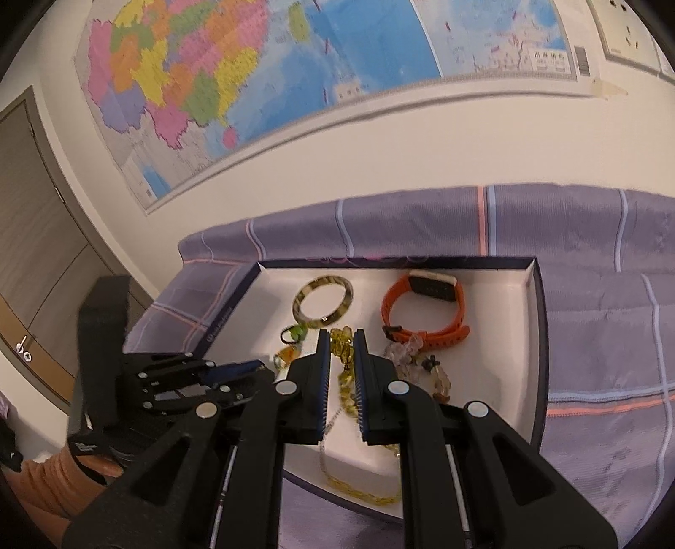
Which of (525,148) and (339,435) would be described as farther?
(525,148)

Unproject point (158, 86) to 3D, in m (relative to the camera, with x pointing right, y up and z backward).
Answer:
(-0.298, 0.306, -0.261)

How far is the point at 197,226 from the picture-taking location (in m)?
0.523

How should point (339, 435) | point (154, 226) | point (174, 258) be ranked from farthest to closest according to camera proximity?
1. point (174, 258)
2. point (154, 226)
3. point (339, 435)

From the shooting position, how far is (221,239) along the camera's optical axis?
456 mm

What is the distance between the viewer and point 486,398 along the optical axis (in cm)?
13.4

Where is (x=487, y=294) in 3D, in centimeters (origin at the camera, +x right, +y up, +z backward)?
(12.1, -1.8, -18.6)

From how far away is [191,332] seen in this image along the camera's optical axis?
1.037ft

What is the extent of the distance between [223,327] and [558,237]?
0.375m

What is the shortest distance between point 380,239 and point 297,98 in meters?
0.191

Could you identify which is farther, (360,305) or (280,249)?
(280,249)

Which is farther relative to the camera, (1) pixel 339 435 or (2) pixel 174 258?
(2) pixel 174 258

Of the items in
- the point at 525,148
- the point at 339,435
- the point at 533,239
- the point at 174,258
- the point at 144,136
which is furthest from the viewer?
the point at 174,258

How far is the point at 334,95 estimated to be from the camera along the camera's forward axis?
8.68 inches

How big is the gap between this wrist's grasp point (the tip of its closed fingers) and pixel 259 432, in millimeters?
78

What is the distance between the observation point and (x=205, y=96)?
26.1cm

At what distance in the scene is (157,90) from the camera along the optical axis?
0.268m

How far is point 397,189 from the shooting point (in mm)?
277

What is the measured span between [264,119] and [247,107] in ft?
0.098

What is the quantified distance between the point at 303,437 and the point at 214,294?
0.350 m

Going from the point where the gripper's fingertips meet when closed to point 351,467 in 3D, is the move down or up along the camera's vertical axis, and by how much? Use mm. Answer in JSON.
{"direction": "down", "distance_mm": 92}

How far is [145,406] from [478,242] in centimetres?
32.6

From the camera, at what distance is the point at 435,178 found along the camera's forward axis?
24.8 centimetres

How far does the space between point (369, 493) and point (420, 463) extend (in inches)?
4.74

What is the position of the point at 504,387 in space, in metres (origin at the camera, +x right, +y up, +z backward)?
(0.108, -0.075, -0.133)

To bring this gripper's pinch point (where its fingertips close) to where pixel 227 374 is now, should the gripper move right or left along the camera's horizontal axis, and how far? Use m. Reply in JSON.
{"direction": "left", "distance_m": 0.096}

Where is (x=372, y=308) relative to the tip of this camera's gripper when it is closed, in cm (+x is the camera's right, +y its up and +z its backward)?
(2.8, 0.5, -9.8)
